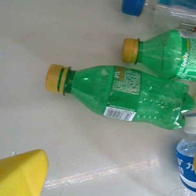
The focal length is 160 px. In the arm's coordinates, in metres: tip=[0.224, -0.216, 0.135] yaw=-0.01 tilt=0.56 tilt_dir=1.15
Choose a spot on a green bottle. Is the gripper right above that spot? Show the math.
Green bottle: pixel (130, 96)
Where the gripper would land: (98, 129)
Offset right in the image: about 0.026 m
Offset up in the image: about 0.039 m
Image right, in the arm's axes = (cos(yaw), sin(yaw)) = (cos(-0.01), sin(-0.01)) = (1.000, -0.010)
Image up, in the arm's axes = (-sin(yaw), cos(yaw)) = (0.010, 1.000)
Move = offset right * image right + offset up * image up = 0.026 * (1.000, -0.010) + 0.039 * (0.010, 1.000) = (0.026, 0.039) m
New position = tip + move = (0.224, -0.216) + (0.026, 0.039) = (0.250, -0.177) m
Distance to move = sqrt(0.026^2 + 0.039^2) = 0.047 m
Lined up (within 0.02 m)? 0.047 >= 0.02, so no
